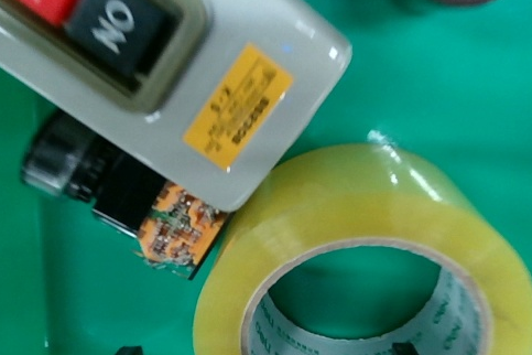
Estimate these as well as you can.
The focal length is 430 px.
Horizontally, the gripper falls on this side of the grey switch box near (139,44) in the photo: right
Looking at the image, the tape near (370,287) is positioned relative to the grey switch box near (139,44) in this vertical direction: down.
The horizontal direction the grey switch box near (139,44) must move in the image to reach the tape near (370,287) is right.
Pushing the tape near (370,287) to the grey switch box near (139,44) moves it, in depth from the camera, closer
